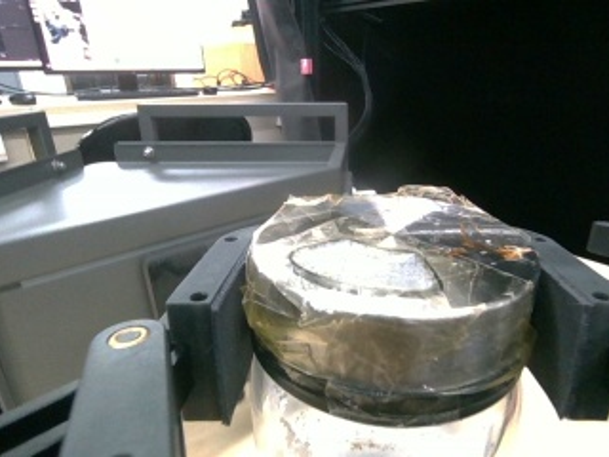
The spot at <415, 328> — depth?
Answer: 2.5 inches
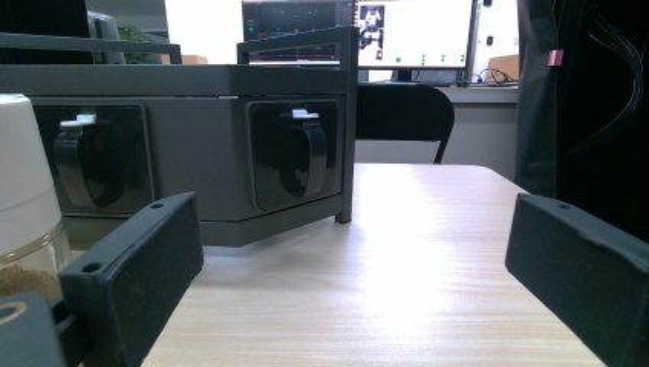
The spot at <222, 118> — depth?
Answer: 7.2 inches
